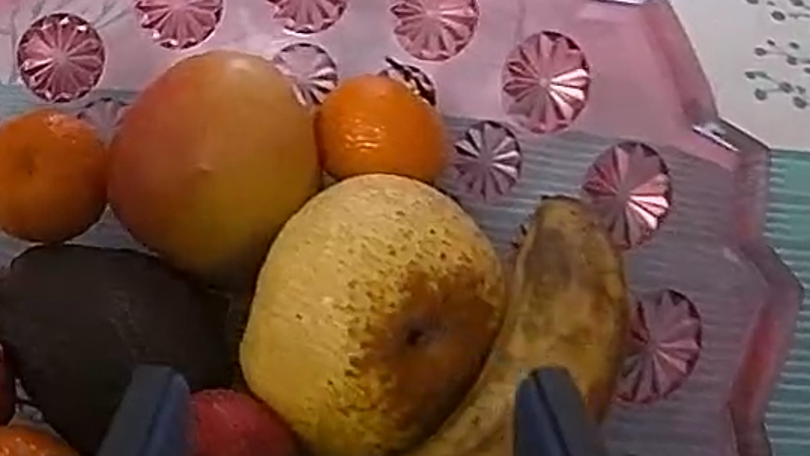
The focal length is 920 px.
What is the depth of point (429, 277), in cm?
20.7
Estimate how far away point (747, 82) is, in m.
0.302
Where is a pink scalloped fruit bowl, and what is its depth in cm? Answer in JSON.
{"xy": [568, 83], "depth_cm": 25.6}
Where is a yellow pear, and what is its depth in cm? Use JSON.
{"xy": [376, 307], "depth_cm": 20.3}
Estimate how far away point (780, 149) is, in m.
0.287
